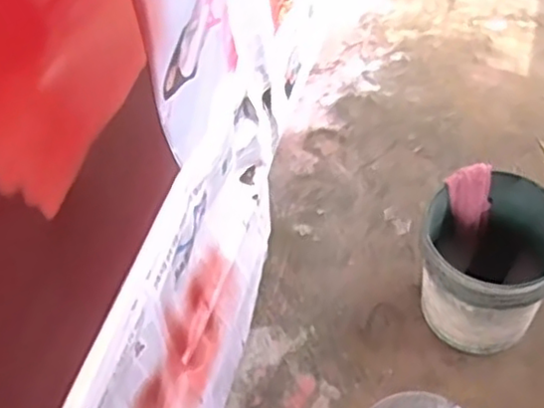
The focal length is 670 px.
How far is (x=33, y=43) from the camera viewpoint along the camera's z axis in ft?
2.37

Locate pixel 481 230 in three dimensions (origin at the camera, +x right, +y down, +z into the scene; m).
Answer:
(0.504, 0.064, 1.590)

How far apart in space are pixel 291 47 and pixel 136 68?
0.74 meters

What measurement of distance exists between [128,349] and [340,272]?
33.69 inches

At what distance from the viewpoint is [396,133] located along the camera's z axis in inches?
82.69

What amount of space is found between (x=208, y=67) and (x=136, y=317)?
1.470 ft

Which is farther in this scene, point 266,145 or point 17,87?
point 266,145

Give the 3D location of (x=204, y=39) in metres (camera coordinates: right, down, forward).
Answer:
(-0.112, -0.276, 1.138)

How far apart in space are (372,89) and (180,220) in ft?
4.12

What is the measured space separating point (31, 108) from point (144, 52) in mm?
244

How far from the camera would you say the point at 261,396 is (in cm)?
155.4

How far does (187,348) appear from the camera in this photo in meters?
1.20

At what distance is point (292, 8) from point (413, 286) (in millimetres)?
739

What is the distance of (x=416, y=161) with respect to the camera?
195.1cm

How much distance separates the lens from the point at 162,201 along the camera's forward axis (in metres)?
1.06

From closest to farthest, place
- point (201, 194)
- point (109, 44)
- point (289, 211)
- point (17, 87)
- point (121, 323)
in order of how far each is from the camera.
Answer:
point (17, 87)
point (109, 44)
point (121, 323)
point (201, 194)
point (289, 211)

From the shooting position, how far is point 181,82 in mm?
1075

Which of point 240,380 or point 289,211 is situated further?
point 289,211

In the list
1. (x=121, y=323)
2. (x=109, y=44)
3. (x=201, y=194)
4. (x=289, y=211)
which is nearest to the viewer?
(x=109, y=44)

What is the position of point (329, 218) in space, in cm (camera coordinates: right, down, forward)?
(16.1, 4.1, 185.2)

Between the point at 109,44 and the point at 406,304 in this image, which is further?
the point at 406,304

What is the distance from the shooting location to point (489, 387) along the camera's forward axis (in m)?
1.51

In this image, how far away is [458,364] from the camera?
5.063 ft
